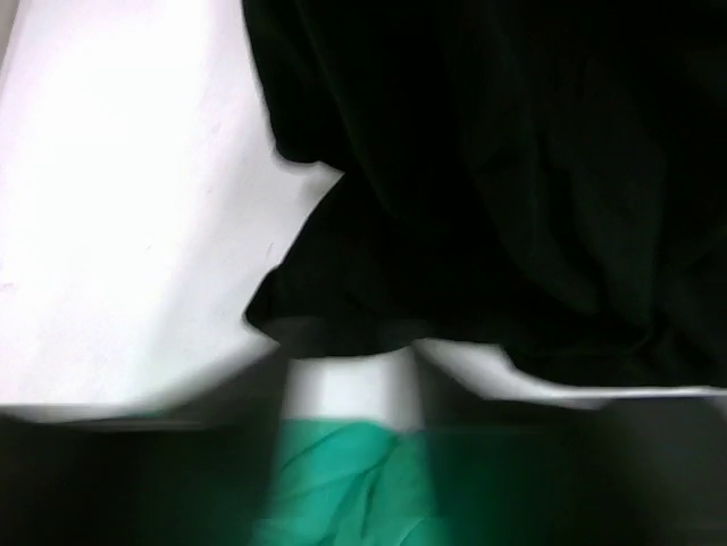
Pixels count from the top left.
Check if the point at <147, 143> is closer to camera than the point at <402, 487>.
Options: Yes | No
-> No
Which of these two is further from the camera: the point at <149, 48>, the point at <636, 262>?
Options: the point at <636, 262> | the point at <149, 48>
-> the point at <149, 48>
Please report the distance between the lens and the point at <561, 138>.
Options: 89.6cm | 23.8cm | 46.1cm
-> 23.8cm
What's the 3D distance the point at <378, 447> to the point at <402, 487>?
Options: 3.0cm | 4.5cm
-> 3.0cm
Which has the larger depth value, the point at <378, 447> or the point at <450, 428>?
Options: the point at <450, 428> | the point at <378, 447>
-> the point at <378, 447>
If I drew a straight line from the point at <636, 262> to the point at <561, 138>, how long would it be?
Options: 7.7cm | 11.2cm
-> 7.7cm
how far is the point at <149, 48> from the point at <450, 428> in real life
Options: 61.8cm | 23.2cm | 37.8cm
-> 37.8cm
